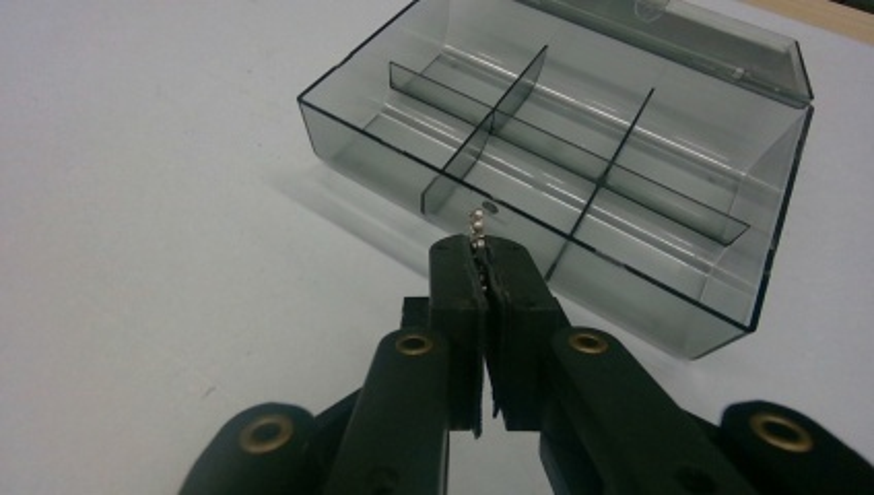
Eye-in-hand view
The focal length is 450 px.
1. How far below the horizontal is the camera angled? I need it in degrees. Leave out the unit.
58
